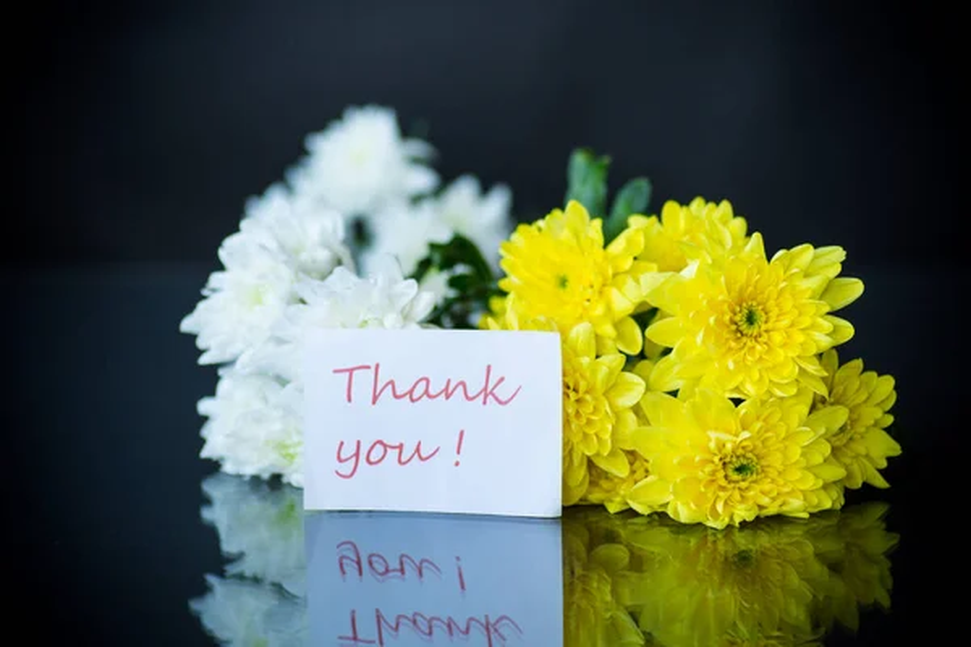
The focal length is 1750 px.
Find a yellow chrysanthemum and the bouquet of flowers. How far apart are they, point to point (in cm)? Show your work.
Yellow chrysanthemum: pixel (753, 321), depth ~ 59.2 cm
Bouquet of flowers: pixel (586, 274), depth ~ 62.6 cm
Difference across the image ~ 5.7 cm
Depth difference = 62.6 - 59.2 = 3.4 cm
Distance = sqrt(difference across the image**2 + depth difference**2) = sqrt(5.7**2 + 3.4**2) = 6.6 cm
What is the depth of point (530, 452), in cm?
61.2
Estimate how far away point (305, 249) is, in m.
0.695
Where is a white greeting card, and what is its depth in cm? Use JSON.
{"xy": [432, 421], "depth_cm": 62.0}
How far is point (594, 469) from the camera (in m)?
0.632
